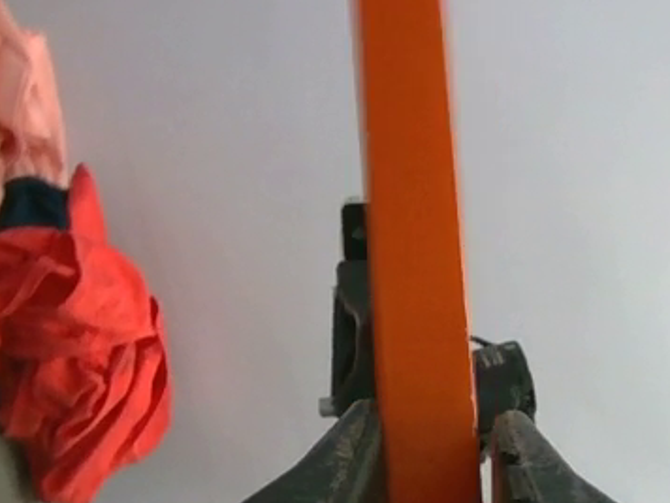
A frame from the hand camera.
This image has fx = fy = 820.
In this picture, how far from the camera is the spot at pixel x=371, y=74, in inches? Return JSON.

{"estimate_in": 5.2}

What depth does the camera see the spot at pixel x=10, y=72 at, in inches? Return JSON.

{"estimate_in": 33.3}

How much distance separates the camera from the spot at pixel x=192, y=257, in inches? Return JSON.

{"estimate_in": 37.5}

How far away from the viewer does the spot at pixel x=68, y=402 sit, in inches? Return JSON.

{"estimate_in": 29.0}

